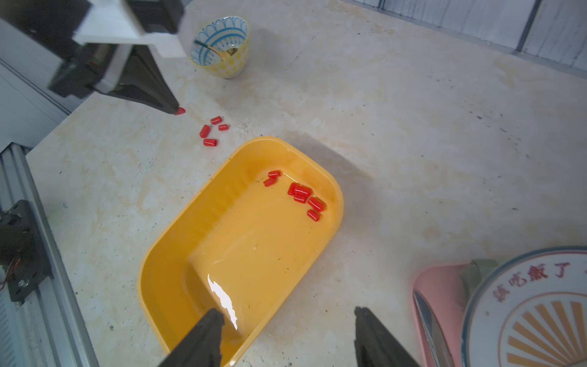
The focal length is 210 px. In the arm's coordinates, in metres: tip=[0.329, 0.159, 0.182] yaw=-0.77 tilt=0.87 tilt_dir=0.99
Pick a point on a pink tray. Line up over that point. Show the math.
Pink tray: at (439, 284)
Spot straight below the gripper: (321, 294)
Gap right in the picture ≈ 0.130 m
Gap up in the picture ≈ 0.011 m
Picture right, in the arm's axes = (cos(yaw), sin(yaw)) = (cos(-0.77), sin(-0.77)) = (0.718, -0.696)
Picture up, in the arm's axes = (-sin(yaw), cos(yaw)) = (0.696, 0.718)
Move = gap right * picture right + gap up * picture up = 0.130 * (0.718, -0.696) + 0.011 * (0.696, 0.718) = (0.101, -0.083) m
Goal = tip + move = (0.329, 0.159) + (0.101, -0.083) = (0.430, 0.076) m
Distance to move = sqrt(0.101^2 + (-0.083)^2) = 0.131 m
Lined up before the move (within 0.02 m)? 0.131 >= 0.02, so no
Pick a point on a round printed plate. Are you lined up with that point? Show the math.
Round printed plate: at (524, 326)
Spot straight below the gripper: (321, 294)
Gap right in the picture ≈ 0.186 m
Gap up in the picture ≈ -0.021 m
Picture right, in the arm's axes = (cos(yaw), sin(yaw)) = (cos(-0.77), sin(-0.77)) = (0.718, -0.696)
Picture up, in the arm's axes = (-sin(yaw), cos(yaw)) = (0.696, 0.718)
Move = gap right * picture right + gap up * picture up = 0.186 * (0.718, -0.696) + (-0.021) * (0.696, 0.718) = (0.119, -0.145) m
Goal = tip + move = (0.329, 0.159) + (0.119, -0.145) = (0.448, 0.014) m
Distance to move = sqrt(0.119^2 + (-0.145)^2) = 0.188 m
Lined up (within 0.02 m)? 0.188 >= 0.02, so no
